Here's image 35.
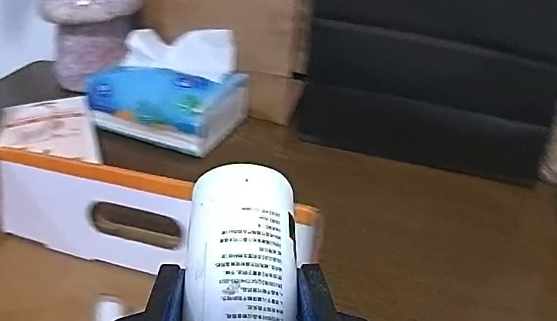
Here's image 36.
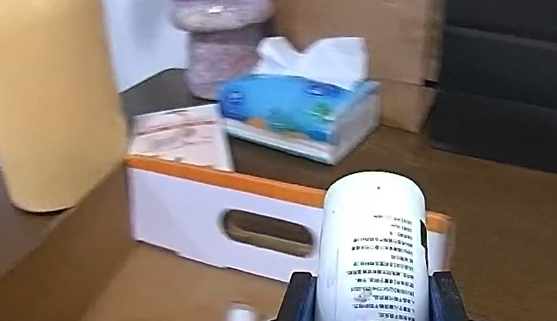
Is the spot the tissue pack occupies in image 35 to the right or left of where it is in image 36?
left

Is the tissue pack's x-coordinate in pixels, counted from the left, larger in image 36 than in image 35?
yes

